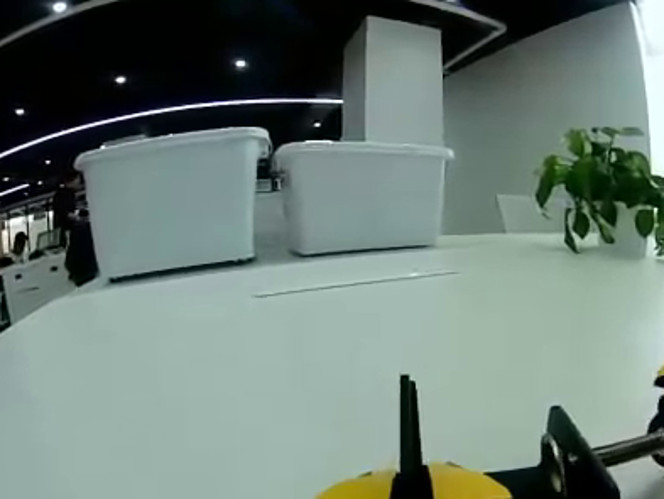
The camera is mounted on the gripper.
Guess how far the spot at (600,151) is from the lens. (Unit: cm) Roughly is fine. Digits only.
66
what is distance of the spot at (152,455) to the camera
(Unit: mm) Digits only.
135
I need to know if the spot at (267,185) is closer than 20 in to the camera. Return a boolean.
False
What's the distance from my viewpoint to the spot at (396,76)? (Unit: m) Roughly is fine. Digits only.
2.85
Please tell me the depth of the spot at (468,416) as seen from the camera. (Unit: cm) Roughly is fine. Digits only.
15
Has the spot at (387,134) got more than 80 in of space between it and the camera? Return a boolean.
True
